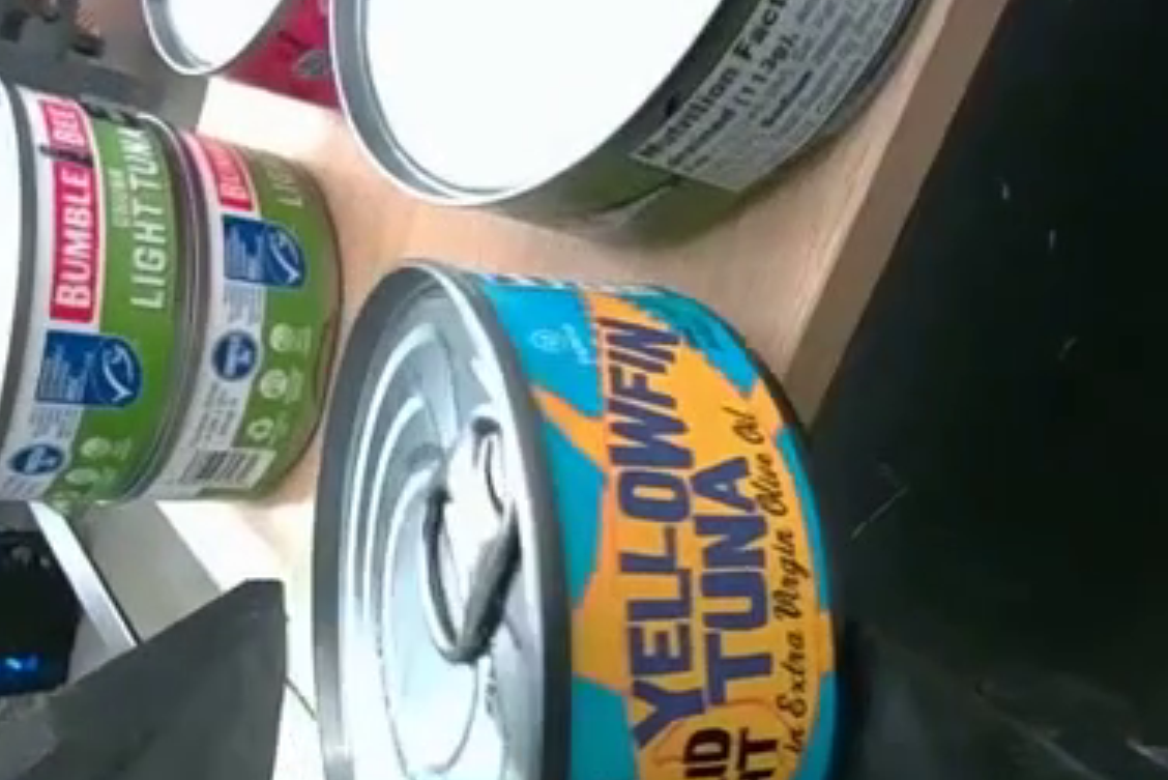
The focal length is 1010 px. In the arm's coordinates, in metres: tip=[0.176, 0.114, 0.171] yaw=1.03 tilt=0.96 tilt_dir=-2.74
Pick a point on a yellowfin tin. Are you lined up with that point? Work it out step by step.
Yellowfin tin: at (560, 638)
Going straight down, the gripper lands at: (1111, 604)
Offset right in the image ~ 0.019 m (measured in the arm's xy plane; from this camera angle, the point appears left of the landing spot)
Offset up in the image ~ -0.001 m
Image right, in the arm's axes = (cos(yaw), sin(yaw)) = (cos(1.03), sin(1.03)) = (0.515, 0.857)
Image up, in the arm's axes = (-sin(yaw), cos(yaw)) = (-0.857, 0.515)
Move = offset right * image right + offset up * image up = 0.019 * (0.515, 0.857) + (-0.001) * (-0.857, 0.515) = (0.011, 0.016) m
Target = tip + move = (0.176, 0.114) + (0.011, 0.016) = (0.187, 0.130) m
Distance to move = sqrt(0.011**2 + 0.016**2) = 0.019 m
Lined up (within 0.02 m)? 0.019 < 0.02, so yes
